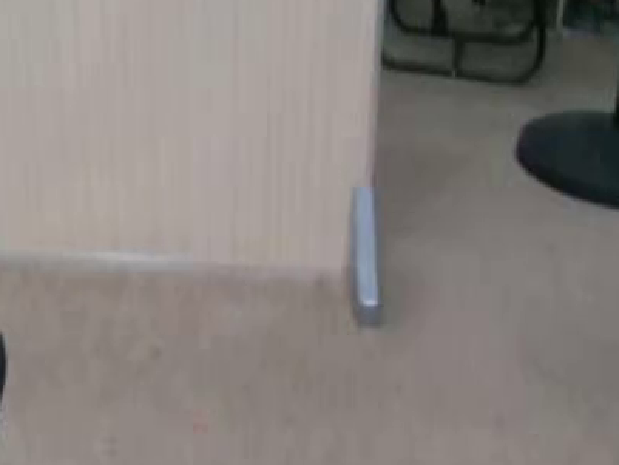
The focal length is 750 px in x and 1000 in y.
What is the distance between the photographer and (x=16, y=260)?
45.38 inches

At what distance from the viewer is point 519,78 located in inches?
82.66

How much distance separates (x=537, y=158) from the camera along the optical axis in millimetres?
1536

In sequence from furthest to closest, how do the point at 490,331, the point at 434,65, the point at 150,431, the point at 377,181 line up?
1. the point at 434,65
2. the point at 377,181
3. the point at 490,331
4. the point at 150,431

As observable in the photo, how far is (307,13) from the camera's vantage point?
1.05 m

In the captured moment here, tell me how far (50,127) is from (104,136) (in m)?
0.08

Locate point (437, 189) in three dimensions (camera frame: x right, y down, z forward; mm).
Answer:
(242, -58, 1468)

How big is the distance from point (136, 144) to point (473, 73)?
1.23m

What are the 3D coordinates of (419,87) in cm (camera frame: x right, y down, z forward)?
(27.9, -27.4, 200.2)

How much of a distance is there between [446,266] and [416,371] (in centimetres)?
26.8

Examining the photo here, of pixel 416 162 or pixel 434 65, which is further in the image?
pixel 434 65

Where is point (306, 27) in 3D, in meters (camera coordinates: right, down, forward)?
(-0.005, -0.206, 1.058)

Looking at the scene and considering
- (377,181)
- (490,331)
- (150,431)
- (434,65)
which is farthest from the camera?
(434,65)

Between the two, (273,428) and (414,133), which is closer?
(273,428)

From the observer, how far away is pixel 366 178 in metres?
1.14

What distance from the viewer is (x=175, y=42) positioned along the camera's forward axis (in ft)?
3.49

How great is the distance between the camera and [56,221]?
1.16m

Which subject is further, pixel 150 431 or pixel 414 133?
pixel 414 133

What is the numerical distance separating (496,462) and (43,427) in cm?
51.2

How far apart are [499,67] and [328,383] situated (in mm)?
1456

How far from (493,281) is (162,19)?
1.868 ft

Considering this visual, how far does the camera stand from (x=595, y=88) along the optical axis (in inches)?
82.77

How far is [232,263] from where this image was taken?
3.857 feet
